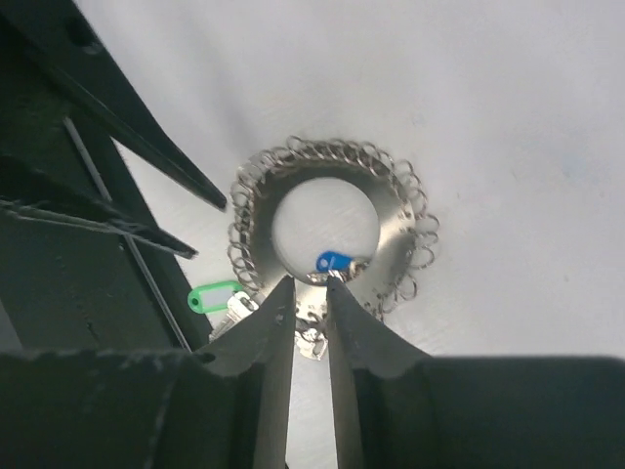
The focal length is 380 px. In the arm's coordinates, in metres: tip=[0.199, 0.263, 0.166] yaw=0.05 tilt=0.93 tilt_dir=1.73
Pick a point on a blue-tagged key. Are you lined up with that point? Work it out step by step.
Blue-tagged key: at (330, 261)
Where the gripper would land, going straight down: (341, 269)
Gap right in the image ≈ -0.009 m
Gap up in the image ≈ 0.006 m
Image right, in the arm's axes = (cos(yaw), sin(yaw)) = (cos(0.05), sin(0.05)) = (0.999, 0.050)
Image up, in the arm's axes = (-sin(yaw), cos(yaw)) = (-0.050, 0.999)
Move = gap right * image right + gap up * image up = -0.009 * (0.999, 0.050) + 0.006 * (-0.050, 0.999) = (-0.009, 0.006) m
Goal = tip + move = (0.199, 0.263) + (-0.009, 0.006) = (0.190, 0.269) m
Length of the move = sqrt((-0.009)^2 + 0.006^2) = 0.011 m
Lined up (within 0.02 m)? 0.011 < 0.02, so yes
